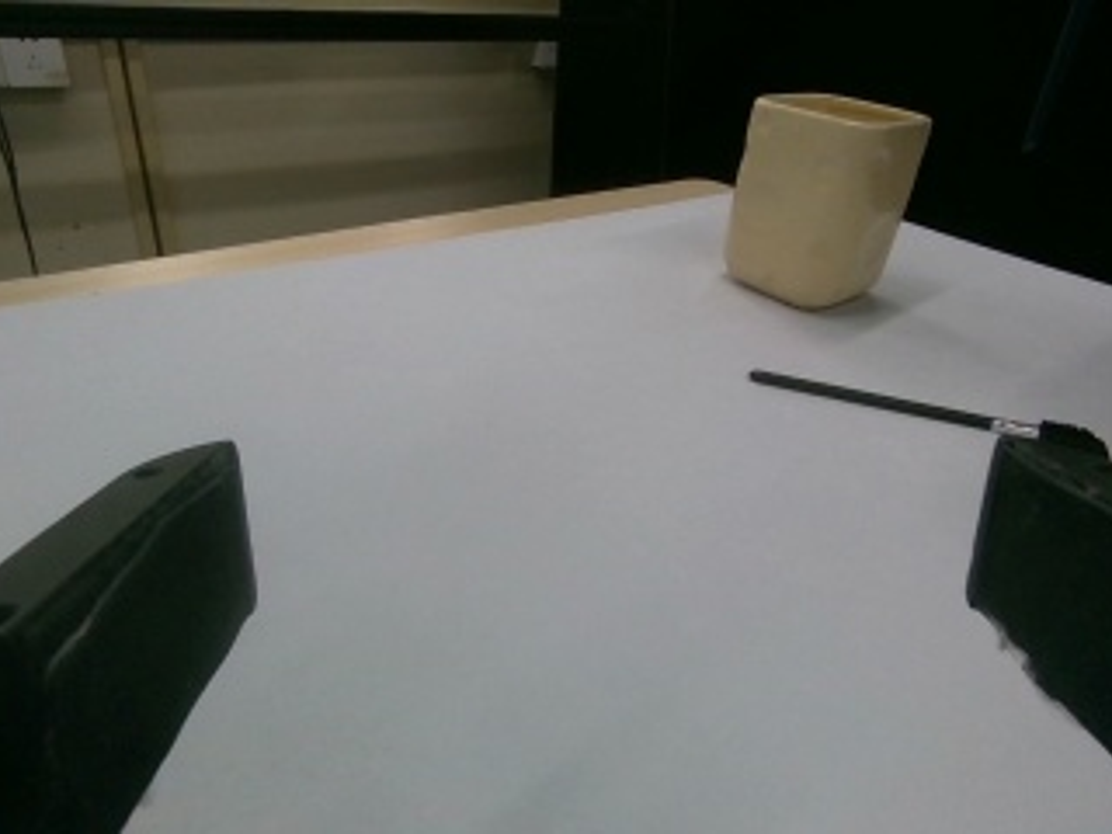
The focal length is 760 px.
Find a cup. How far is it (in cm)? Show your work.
Pixel: (835, 147)
Edge pixels: (738, 180), (897, 220)
Span in the image = √((897 − 738)² + (220 − 180)²) = 164 px
Physical span ≈ 9.4 cm
Distance from the camera = focal length × physical span / span in the image = 760 × 9.4 / 164 = 43.6 cm
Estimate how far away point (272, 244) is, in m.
0.538
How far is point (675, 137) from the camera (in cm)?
133.8
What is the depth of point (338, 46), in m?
1.484
